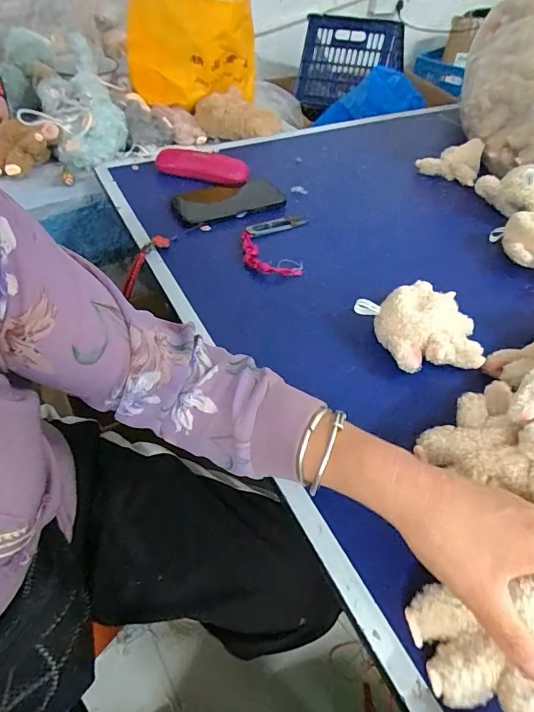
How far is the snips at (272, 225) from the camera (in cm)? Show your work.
Endpoints: (248, 234), (305, 219)
Actual size ≈ 8.7 cm
Size in the image = √((305 - 248)² + (234 - 219)²) = 59 px
Focal length ≈ 420 px
Distance from the camera = focal length · actual size / size in the image = 420 · 8.7 / 59 = 61.9 cm
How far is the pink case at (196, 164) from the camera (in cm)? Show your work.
Endpoints: (156, 156), (248, 176)
Actual size ≈ 15.2 cm
Size in the image = √((248 - 156)² + (176 - 156)²) = 94 px
Distance from the camera = focal length · actual size / size in the image = 420 · 15.2 / 94 = 67.9 cm
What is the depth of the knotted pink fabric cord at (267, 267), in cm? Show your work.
Endpoints: (241, 236), (301, 275)
Actual size ≈ 9.7 cm
Size in the image = √((301 - 241)² + (275 - 236)²) = 72 px
Distance from the camera = focal length · actual size / size in the image = 420 · 9.7 / 72 = 56.6 cm
